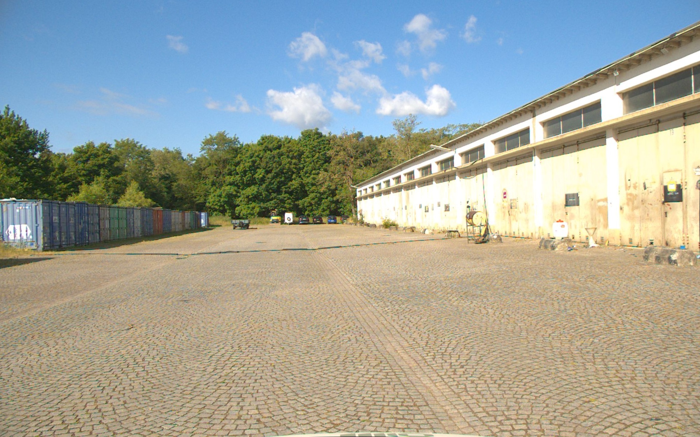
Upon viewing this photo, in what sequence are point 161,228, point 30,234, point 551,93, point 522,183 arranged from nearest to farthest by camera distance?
point 551,93, point 522,183, point 30,234, point 161,228

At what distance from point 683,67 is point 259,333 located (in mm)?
14067

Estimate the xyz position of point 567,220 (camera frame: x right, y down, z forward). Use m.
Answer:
(8.29, 0.22, 23.05)

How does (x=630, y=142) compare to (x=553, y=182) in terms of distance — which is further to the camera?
(x=553, y=182)

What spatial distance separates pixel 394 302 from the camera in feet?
33.5

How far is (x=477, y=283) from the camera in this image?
12242 millimetres

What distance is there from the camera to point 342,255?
937 inches

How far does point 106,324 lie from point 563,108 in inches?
753

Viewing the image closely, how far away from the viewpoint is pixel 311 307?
32.2 feet

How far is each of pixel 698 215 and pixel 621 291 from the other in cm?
763

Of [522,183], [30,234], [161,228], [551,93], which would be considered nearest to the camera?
[551,93]

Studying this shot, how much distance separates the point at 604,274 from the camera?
484 inches

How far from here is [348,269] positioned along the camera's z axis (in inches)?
679

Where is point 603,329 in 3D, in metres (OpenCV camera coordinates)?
(3.00, 1.32, 7.12)

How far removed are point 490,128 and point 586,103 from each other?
9.84m

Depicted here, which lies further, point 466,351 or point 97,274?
point 97,274

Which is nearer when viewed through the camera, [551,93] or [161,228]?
[551,93]

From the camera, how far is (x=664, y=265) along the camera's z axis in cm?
1316

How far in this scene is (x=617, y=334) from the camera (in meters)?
6.82

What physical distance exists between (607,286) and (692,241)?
282 inches

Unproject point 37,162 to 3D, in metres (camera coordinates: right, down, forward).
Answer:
(-38.74, -6.03, 71.60)

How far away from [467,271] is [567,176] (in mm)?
10429

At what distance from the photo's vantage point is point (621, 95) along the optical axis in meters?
19.2
